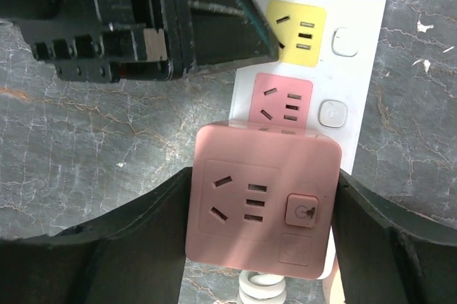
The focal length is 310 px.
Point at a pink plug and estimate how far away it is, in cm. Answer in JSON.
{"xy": [265, 176], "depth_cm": 11.9}
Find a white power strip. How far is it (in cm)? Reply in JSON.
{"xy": [331, 63], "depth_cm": 17.6}
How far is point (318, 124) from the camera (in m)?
0.180
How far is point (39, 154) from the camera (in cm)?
21.8
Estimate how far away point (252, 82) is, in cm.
17.8
